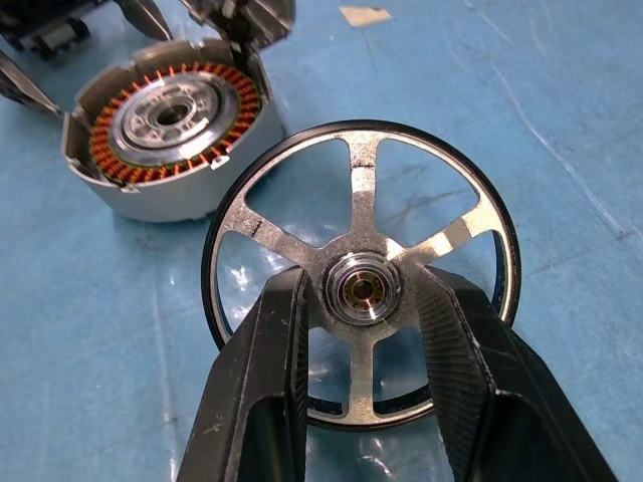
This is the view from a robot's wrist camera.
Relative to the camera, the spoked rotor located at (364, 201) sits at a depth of ten centimetres.
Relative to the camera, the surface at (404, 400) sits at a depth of eleven centimetres.
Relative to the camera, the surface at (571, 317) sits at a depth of thirteen centimetres.
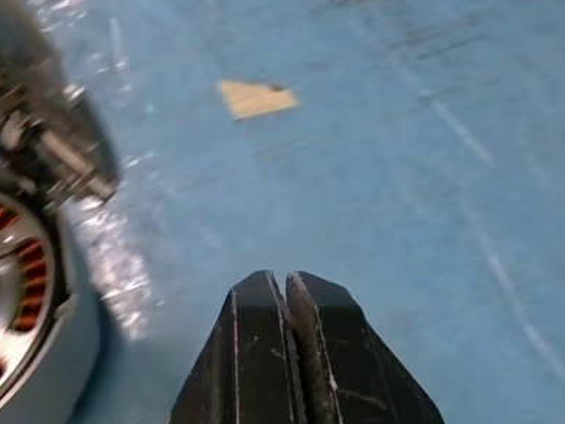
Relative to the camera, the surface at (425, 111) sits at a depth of twenty-two centimetres.
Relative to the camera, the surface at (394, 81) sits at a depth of twenty-three centimetres.
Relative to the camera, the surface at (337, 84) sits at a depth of twenty-three centimetres.
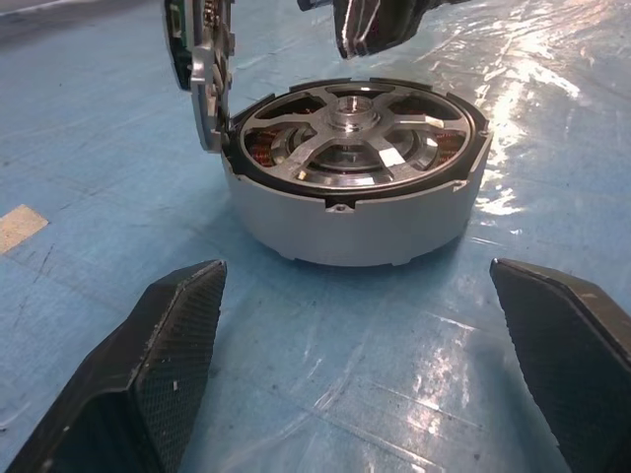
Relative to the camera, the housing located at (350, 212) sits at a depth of eleven centimetres.
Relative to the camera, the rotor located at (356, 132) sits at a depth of thirteen centimetres.
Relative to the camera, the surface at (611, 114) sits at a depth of twenty-one centimetres.
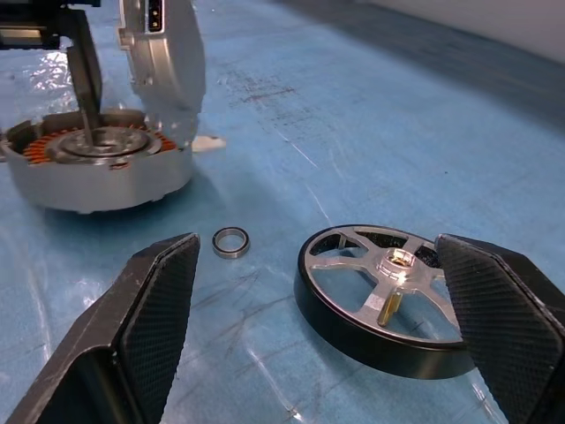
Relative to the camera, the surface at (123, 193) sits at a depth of eighteen centimetres.
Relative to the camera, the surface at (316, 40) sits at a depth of forty-eight centimetres.
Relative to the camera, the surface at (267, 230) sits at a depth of twenty centimetres.
